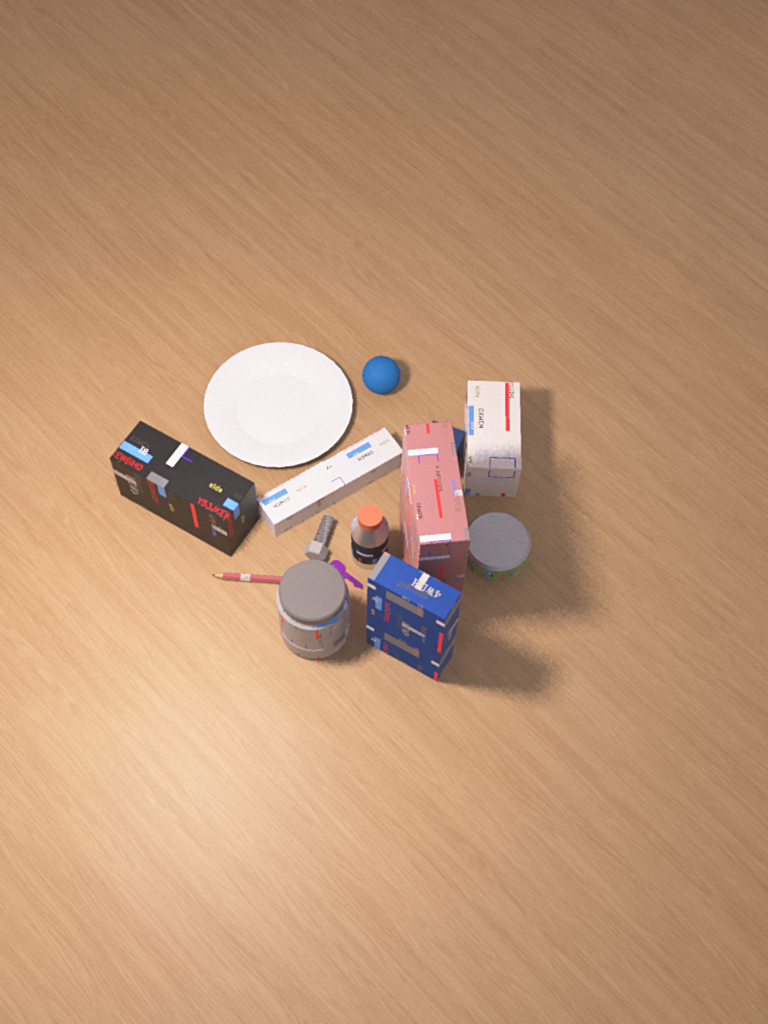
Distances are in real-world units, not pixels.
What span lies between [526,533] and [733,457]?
1.041 ft

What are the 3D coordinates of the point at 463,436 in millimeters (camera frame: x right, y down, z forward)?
(102, -97, 1757)

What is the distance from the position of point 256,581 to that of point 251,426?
0.229 metres

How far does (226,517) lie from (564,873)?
57.2cm

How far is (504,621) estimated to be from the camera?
1.693 meters

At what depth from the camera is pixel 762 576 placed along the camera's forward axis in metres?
1.729

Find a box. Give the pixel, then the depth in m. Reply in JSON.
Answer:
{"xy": [433, 504], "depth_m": 1.522}

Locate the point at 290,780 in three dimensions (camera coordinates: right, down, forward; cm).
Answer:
(-10.9, 31.2, 159.1)

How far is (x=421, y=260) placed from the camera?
196.2 centimetres

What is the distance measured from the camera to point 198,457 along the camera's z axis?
5.538 feet

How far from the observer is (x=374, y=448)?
176.8cm

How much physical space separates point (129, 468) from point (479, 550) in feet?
1.454

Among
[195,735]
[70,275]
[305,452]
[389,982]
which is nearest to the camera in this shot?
[389,982]

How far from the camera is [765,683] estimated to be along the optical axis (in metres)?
1.660

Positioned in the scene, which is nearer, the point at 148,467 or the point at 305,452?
the point at 148,467

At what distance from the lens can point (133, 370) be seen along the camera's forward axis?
6.110ft

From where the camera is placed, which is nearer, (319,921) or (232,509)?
(319,921)

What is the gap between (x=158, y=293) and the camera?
192.6 centimetres
